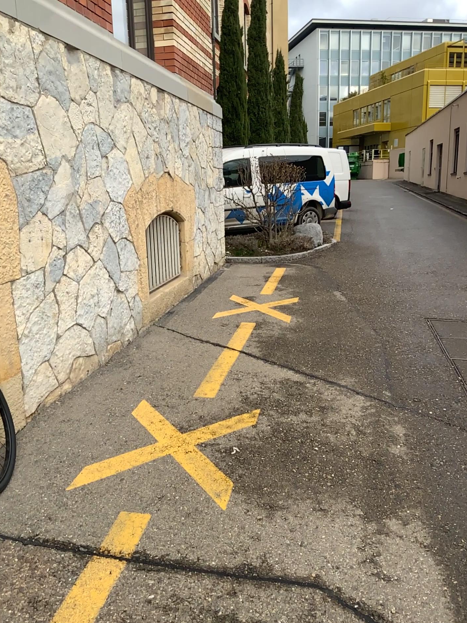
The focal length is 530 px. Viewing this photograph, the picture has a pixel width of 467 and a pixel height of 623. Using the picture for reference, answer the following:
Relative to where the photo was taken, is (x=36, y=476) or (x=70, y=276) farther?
(x=70, y=276)

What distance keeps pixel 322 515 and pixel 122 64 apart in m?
3.71

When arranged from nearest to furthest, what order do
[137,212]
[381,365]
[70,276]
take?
[70,276], [381,365], [137,212]

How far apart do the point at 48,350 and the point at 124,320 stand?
127 centimetres

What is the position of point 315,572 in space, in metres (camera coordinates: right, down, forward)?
(0.31, 1.00, 2.04)

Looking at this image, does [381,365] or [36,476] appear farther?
[381,365]

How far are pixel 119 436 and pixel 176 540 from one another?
0.96 metres

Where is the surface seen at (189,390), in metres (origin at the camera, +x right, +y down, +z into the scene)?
(-0.31, 0.55, 3.68)

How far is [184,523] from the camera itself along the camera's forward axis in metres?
2.32

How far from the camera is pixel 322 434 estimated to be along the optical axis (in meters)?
3.06

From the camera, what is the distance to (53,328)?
3.41 metres

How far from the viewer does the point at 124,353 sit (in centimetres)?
446

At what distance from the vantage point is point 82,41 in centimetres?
364

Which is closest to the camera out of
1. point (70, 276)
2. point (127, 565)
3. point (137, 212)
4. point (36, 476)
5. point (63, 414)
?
point (127, 565)

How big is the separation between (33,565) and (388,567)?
1.39m

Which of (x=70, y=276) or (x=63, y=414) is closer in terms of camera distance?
(x=63, y=414)

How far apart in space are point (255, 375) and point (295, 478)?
137cm

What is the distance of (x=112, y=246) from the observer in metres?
4.26

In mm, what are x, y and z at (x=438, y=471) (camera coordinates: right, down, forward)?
(1038, 810, 2676)

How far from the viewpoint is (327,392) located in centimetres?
364

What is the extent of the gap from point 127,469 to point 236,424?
23.4 inches

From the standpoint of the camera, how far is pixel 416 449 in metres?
2.89

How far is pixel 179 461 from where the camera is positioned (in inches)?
103
